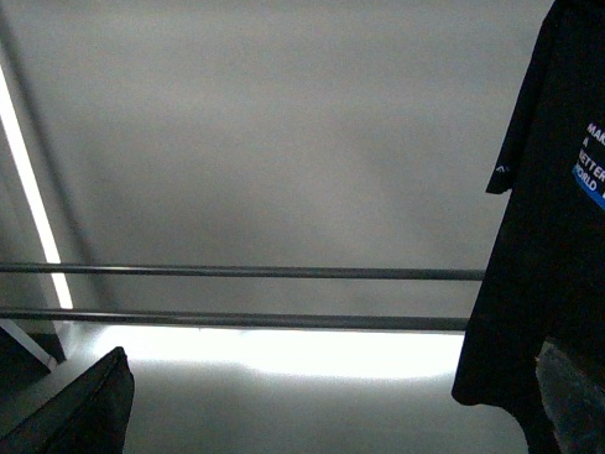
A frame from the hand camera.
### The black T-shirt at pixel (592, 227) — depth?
66.5 cm

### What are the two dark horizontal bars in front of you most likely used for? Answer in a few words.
Hanging clothes

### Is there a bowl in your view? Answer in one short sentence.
No, there is no bowl in view.

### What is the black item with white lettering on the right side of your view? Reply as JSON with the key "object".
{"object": "shirt"}

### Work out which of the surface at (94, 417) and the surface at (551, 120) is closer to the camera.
the surface at (94, 417)

